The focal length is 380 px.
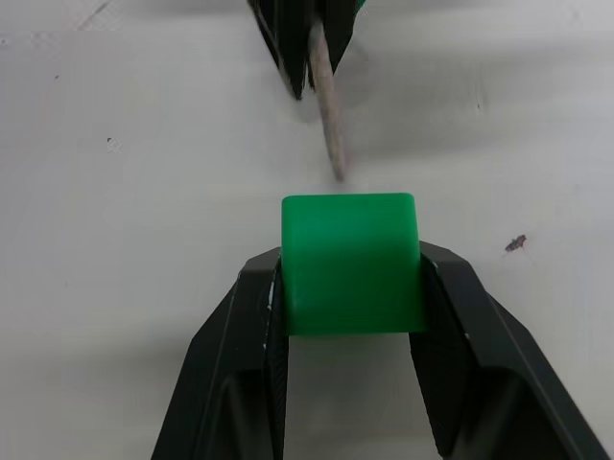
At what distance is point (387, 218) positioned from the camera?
0.265ft

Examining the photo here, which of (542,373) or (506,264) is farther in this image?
(506,264)

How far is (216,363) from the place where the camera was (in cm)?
6.2

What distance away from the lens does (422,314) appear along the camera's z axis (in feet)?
0.245

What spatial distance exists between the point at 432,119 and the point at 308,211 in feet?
0.229

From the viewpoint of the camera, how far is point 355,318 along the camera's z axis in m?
0.075

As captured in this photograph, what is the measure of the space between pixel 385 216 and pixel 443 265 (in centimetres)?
1.6

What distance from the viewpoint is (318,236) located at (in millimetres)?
80

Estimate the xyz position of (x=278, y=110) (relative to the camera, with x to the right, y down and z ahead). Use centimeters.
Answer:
(-0.9, -3.8, 12.3)

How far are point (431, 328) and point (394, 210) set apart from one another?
0.025 m

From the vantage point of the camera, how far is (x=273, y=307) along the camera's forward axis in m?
0.069

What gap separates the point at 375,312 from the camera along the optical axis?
7.5 centimetres

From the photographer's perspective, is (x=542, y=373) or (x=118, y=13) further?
(x=118, y=13)

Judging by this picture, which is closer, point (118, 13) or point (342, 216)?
point (342, 216)

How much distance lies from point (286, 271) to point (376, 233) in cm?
2.1

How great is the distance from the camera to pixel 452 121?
4.99 inches

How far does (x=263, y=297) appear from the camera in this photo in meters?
0.069

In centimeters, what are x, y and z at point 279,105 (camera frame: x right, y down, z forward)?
(-0.9, -4.0, 12.3)

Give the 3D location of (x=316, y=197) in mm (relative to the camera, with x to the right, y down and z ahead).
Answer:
(2, -6, 82)

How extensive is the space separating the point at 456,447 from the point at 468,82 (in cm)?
11.6
